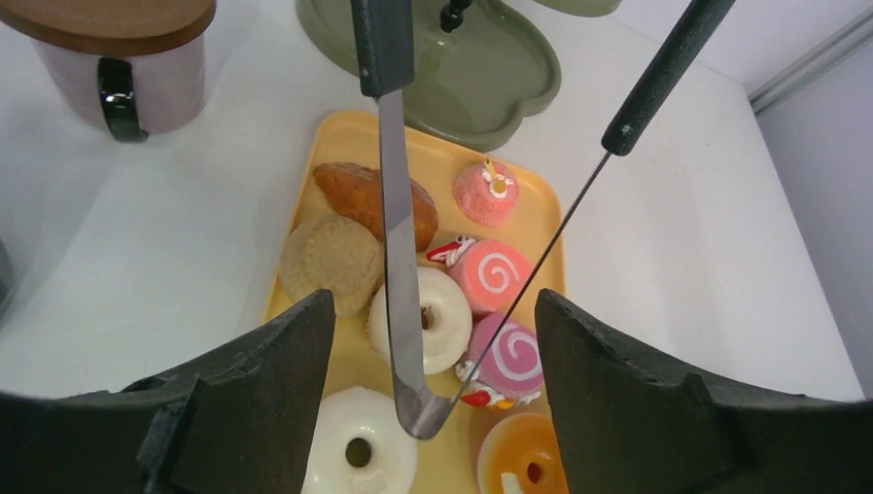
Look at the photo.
1. Which direction, right or left from the camera's perspective, does the white donut at pixel (355, 412) travel if someone pushes it directly toward the orange donut at pixel (519, 467)?
a: right
b: left
a
2. A gripper sweeps horizontally across the image from the left edge to the right edge. Which does it pass first, the white donut at pixel (355, 412) or the orange donut at pixel (519, 467)?
a: the orange donut
b: the white donut
b
